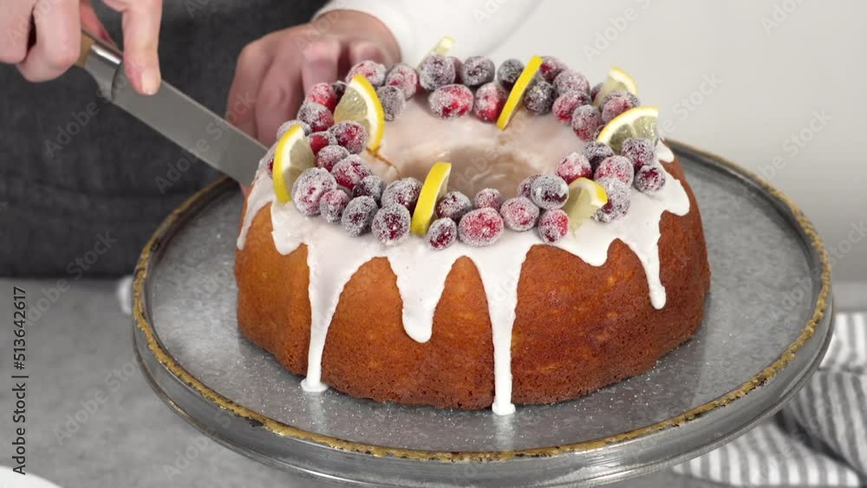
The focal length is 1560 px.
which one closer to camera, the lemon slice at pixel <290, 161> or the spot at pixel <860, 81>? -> lemon slice at pixel <290, 161>
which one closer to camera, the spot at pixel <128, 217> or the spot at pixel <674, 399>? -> spot at pixel <674, 399>
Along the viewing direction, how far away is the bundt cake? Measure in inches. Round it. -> 31
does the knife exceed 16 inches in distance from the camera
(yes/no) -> Yes.
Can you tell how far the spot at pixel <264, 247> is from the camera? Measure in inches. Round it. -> 33
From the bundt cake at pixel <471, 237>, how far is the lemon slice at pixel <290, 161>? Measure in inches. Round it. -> 4
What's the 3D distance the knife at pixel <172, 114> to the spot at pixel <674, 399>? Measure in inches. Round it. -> 13
